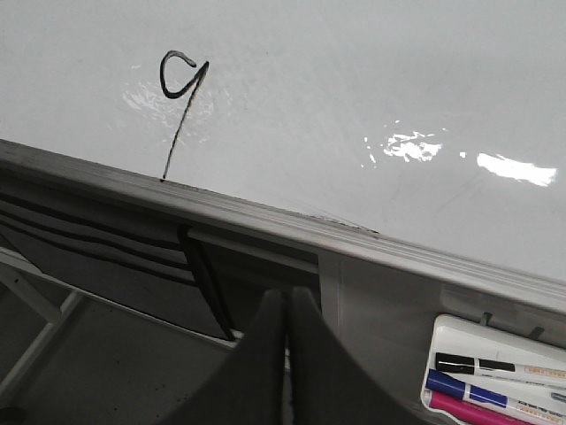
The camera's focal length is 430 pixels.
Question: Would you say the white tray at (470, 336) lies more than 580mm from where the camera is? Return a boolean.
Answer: False

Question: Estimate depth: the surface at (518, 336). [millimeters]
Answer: 382mm.

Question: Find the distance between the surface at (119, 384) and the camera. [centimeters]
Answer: 111.2cm.

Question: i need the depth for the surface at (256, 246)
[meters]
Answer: 0.437m.

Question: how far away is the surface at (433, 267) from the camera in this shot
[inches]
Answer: 10.9in.

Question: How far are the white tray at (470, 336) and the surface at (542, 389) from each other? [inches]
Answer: 2.7in.

